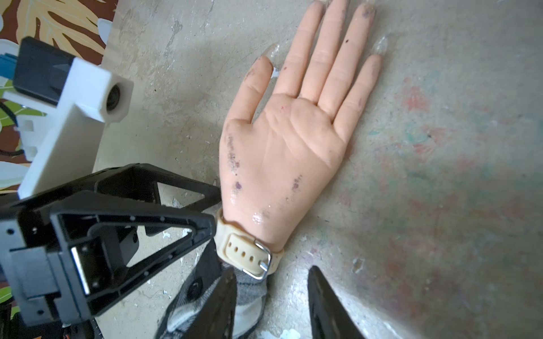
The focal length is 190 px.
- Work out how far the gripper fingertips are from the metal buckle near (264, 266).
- 27 mm
